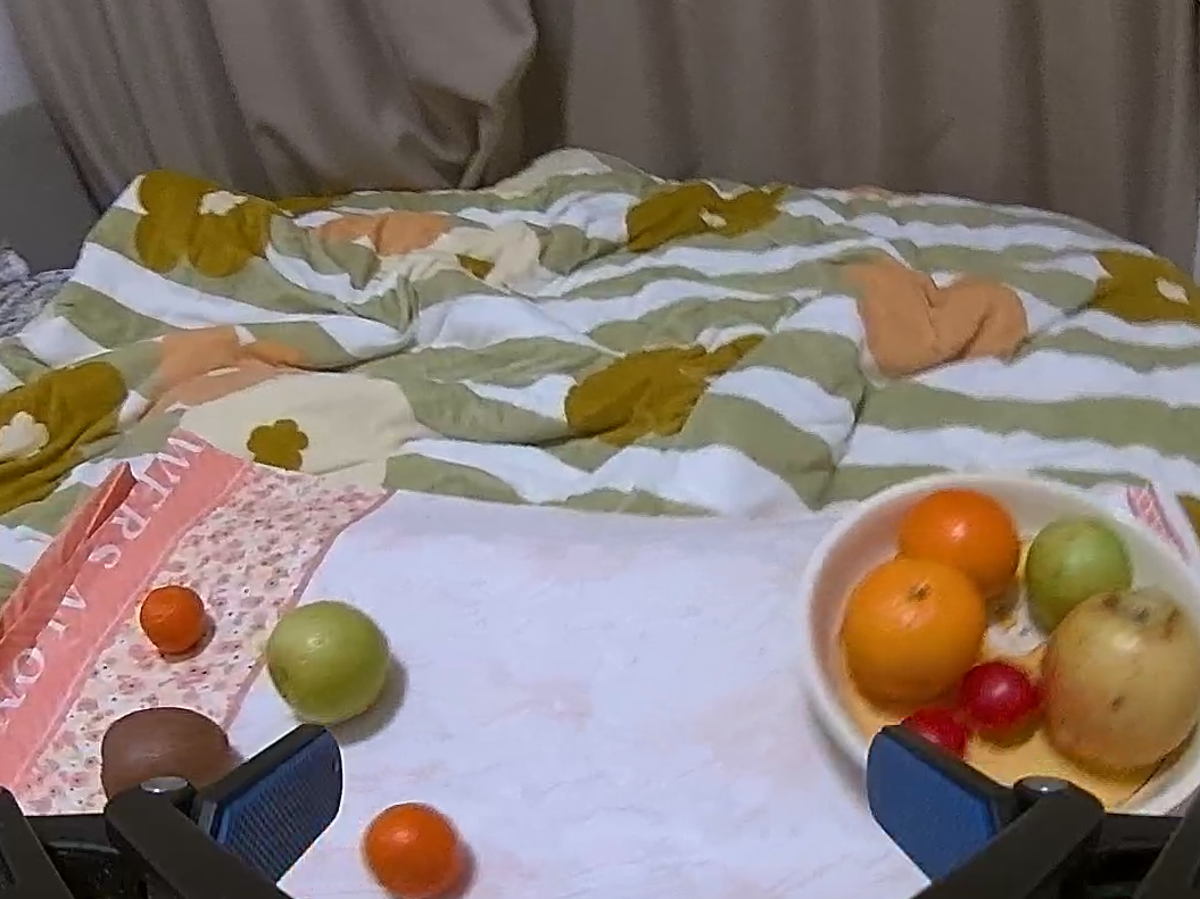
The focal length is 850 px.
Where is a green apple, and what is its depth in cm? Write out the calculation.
Location: (328, 662)
Edges: (300, 604), (357, 718)
Apparent size = sqrt((357 - 300)^2 + (718 - 604)^2) = 127 px
Physical size ≈ 5.6 cm
Depth = focal length * physical size / apparent size = 850 * 5.6 / 127 = 37.5 cm
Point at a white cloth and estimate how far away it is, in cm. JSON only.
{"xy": [610, 654], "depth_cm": 38.2}
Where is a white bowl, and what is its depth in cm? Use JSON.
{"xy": [826, 574], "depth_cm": 36.3}
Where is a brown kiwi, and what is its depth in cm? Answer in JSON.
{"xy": [163, 750], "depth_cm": 32.2}
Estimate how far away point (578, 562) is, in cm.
43.0
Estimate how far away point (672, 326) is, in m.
0.937
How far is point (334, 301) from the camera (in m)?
1.032
